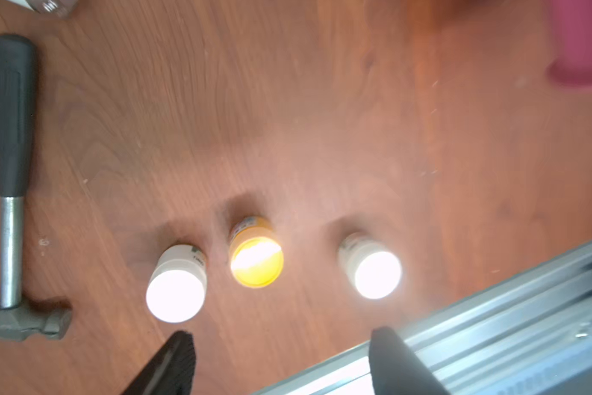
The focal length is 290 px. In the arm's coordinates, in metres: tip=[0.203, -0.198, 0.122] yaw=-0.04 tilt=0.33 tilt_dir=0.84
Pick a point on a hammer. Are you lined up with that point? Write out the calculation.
Hammer: pixel (13, 321)
Where the gripper would land: (255, 227)
Gap right in the image ~ -0.147 m
Gap up in the image ~ -0.049 m
Image right, in the arm's axes = (cos(yaw), sin(yaw)) = (cos(-0.04), sin(-0.04)) = (0.999, -0.040)
Image up, in the arm's axes = (-sin(yaw), cos(yaw)) = (0.040, 0.999)
Move = gap right * image right + gap up * image up = -0.147 * (0.999, -0.040) + (-0.049) * (0.040, 0.999) = (-0.149, -0.043) m
Target = tip + move = (0.203, -0.198) + (-0.149, -0.043) = (0.054, -0.241) m
Distance to move = sqrt((-0.149)**2 + (-0.043)**2) = 0.155 m
Lined up (within 0.02 m)? 0.155 >= 0.02, so no
